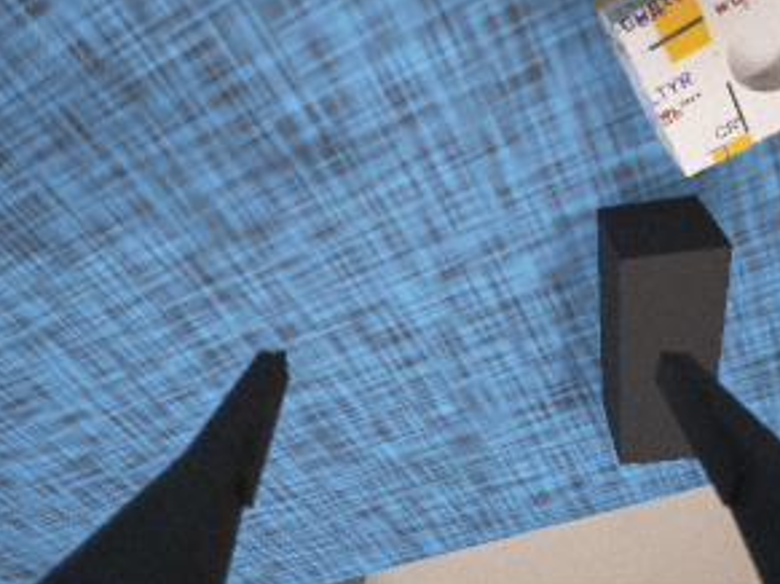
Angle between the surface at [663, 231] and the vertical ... 0 deg
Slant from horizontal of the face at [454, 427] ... 0 deg
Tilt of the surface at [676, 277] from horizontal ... 0 deg
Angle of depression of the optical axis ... 54 deg
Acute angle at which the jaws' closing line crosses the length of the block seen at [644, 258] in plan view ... 79 deg
